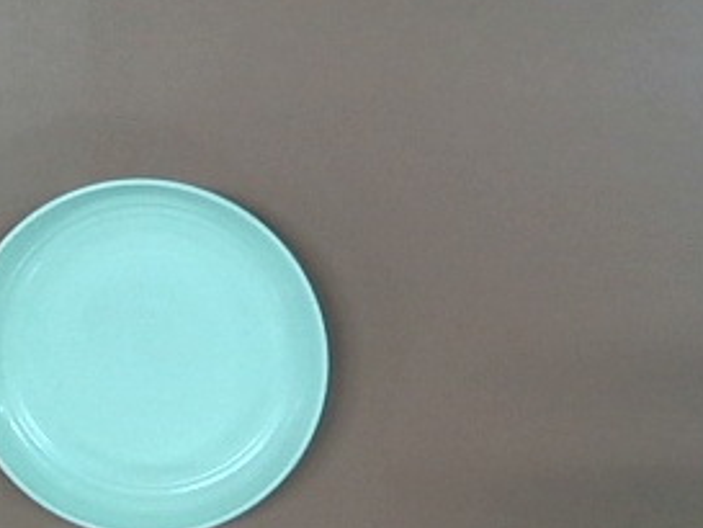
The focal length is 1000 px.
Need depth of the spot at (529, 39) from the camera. Approximately 21.3 in.
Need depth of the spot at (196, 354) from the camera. Approximately 21.6 in.
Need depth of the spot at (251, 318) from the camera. Approximately 21.6 in.
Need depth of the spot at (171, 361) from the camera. Approximately 21.6 in.
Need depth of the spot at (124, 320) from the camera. Approximately 21.5 in.
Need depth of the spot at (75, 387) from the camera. Approximately 21.6 in.
